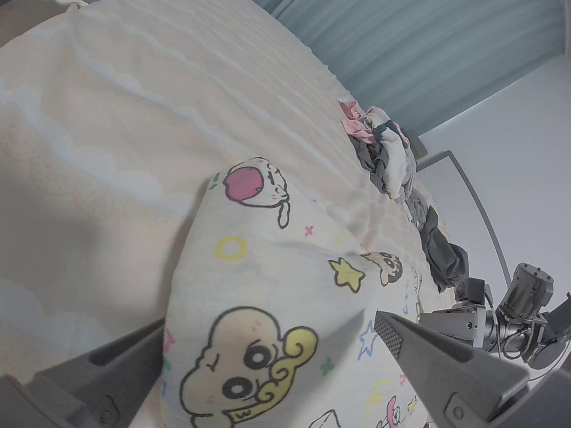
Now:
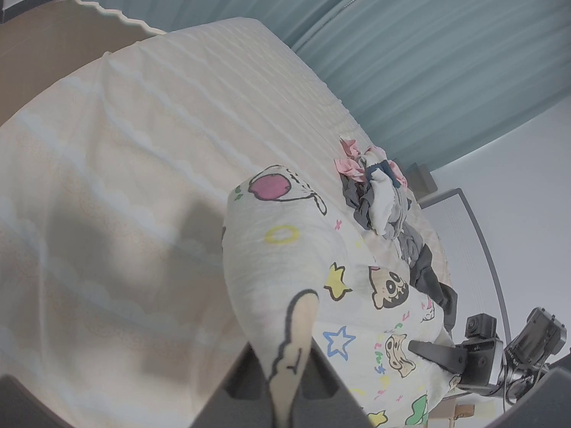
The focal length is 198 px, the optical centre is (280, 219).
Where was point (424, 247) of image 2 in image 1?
[429, 208]
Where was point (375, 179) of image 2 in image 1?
[386, 139]
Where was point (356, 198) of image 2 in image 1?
[370, 159]
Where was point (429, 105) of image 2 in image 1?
[415, 68]
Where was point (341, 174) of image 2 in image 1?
[350, 136]
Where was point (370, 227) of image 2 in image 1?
[385, 190]
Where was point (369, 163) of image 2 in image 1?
[374, 124]
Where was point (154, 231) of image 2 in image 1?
[163, 206]
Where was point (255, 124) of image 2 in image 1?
[261, 76]
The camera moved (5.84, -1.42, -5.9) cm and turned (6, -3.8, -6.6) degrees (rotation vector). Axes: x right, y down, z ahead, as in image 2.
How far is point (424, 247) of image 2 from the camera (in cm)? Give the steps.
In image 1: (429, 208)
Lens distortion: too large to triangulate
Depth by eye ≈ 71.9 cm
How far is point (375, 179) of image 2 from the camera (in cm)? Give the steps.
In image 1: (386, 139)
Lens distortion: too large to triangulate
Depth by eye ≈ 50.0 cm
